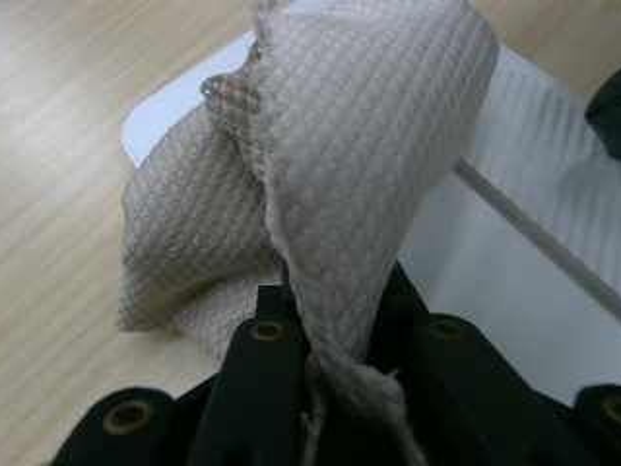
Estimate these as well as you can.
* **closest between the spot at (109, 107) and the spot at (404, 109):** the spot at (404, 109)
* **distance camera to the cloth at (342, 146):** 74 mm
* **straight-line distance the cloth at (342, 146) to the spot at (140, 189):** 49 mm
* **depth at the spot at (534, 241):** 113 mm
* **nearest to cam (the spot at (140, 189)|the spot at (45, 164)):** the spot at (140, 189)
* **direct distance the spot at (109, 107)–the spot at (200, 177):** 112 mm
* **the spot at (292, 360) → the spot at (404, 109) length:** 48 mm
